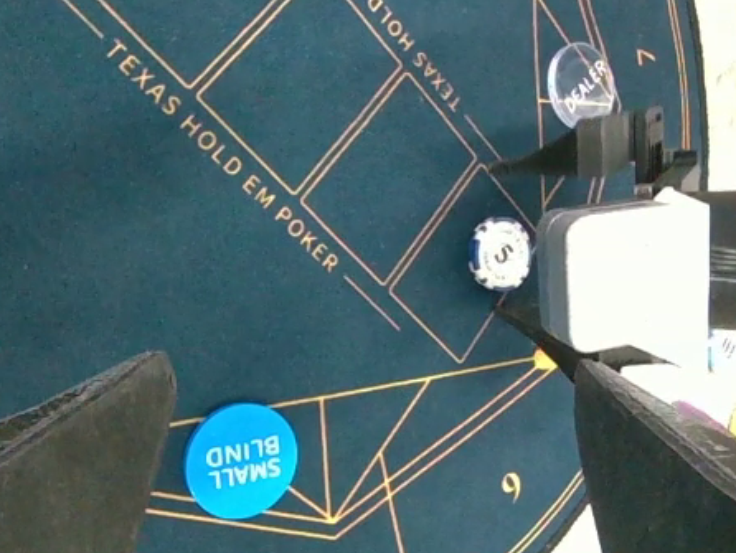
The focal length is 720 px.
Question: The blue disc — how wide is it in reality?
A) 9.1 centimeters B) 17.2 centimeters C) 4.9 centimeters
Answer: C) 4.9 centimeters

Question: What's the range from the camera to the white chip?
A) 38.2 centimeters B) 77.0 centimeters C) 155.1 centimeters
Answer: A) 38.2 centimeters

